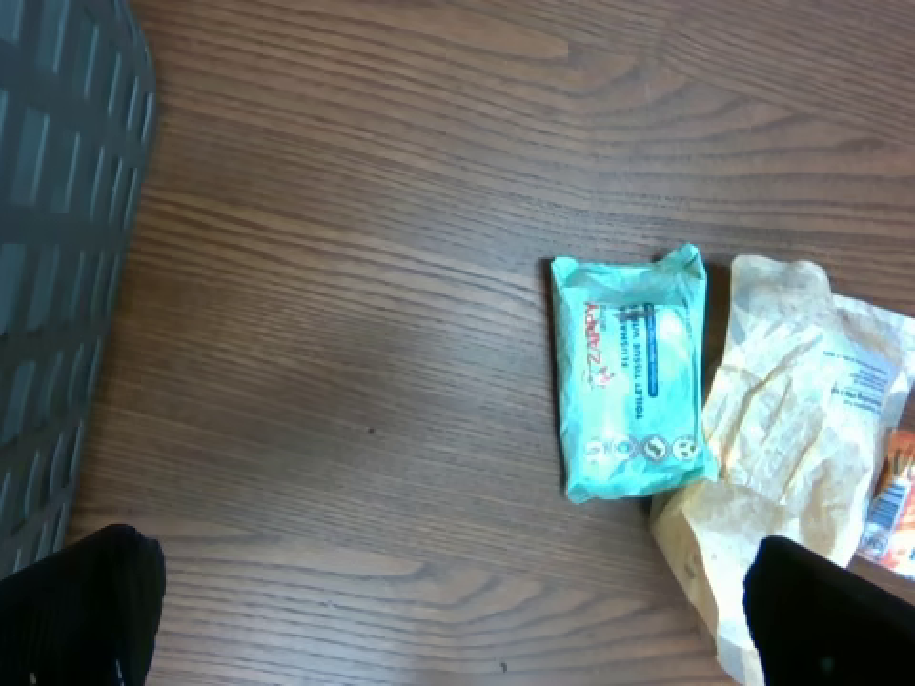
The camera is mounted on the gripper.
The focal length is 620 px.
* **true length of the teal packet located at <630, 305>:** 118 mm
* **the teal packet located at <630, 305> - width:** 69 mm
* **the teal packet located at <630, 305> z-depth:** 306 mm
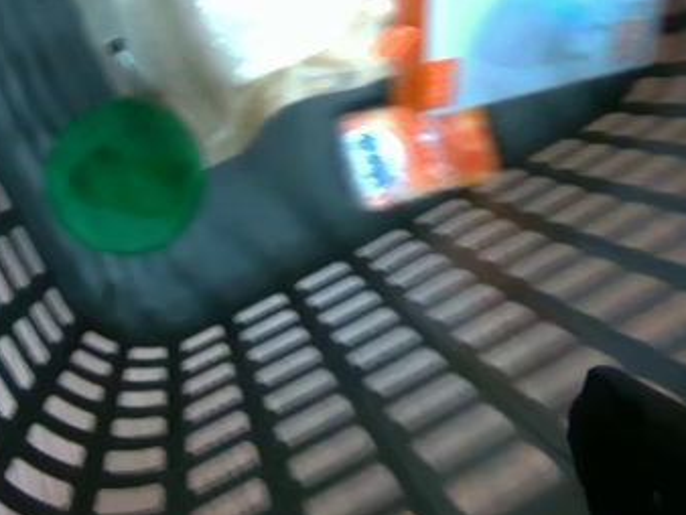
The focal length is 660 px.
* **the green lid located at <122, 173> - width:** 64 mm
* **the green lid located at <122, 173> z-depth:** 271 mm
